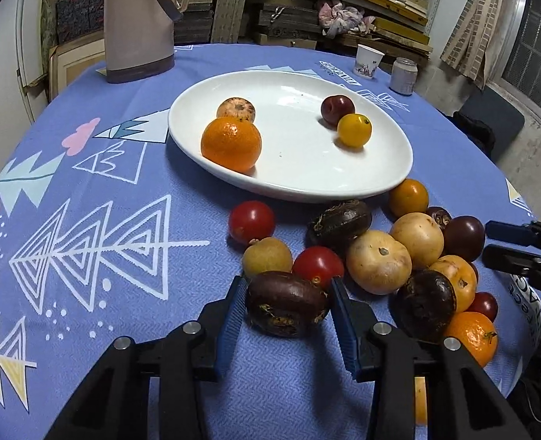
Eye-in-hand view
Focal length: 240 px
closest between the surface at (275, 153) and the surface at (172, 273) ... The surface at (172, 273)
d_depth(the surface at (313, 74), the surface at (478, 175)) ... 15 cm
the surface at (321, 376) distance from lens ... 11 cm
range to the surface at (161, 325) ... 12 cm
